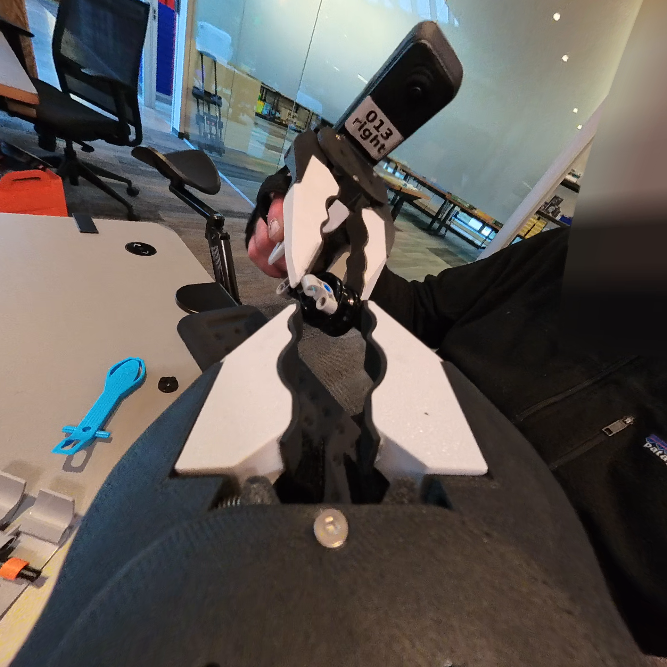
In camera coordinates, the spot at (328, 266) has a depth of 211 millimetres.
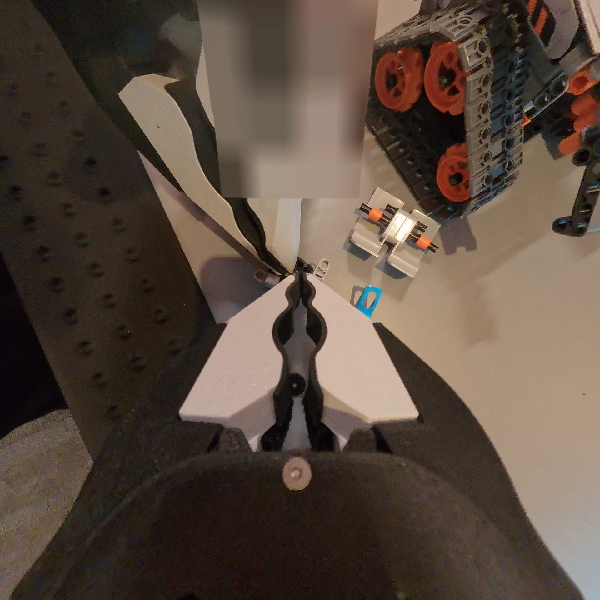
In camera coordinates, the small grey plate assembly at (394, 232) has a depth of 179 millimetres.
